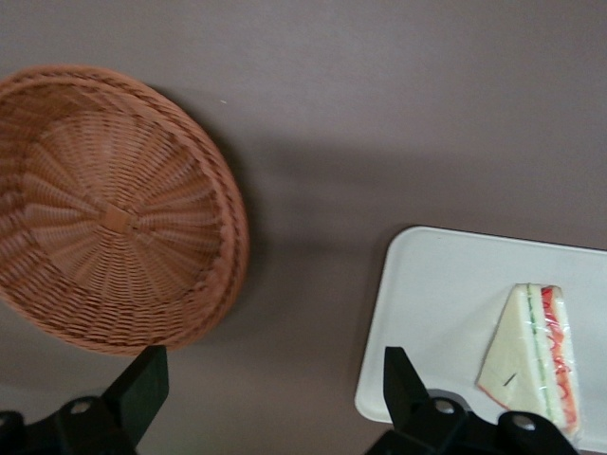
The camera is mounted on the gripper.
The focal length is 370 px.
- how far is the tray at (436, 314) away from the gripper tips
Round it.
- Roughly 0.30 metres
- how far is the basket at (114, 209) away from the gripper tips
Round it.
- Roughly 0.30 metres
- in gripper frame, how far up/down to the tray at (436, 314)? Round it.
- Down 0.08 metres
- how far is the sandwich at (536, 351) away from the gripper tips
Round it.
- Roughly 0.32 metres
